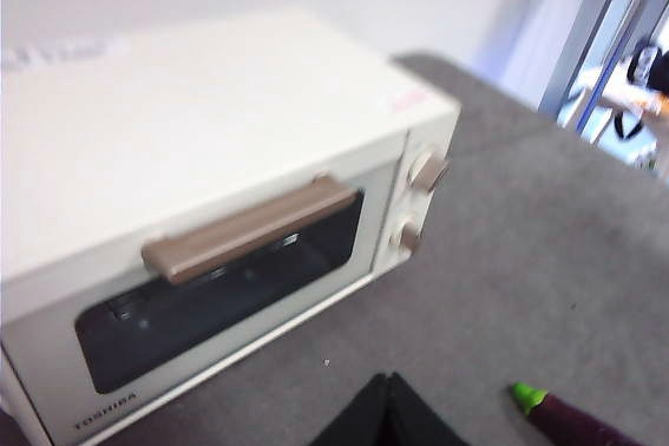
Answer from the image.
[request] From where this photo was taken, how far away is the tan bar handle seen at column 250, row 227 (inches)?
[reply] 12.1 inches.
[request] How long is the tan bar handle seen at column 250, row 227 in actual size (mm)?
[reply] It's 135 millimetres long.
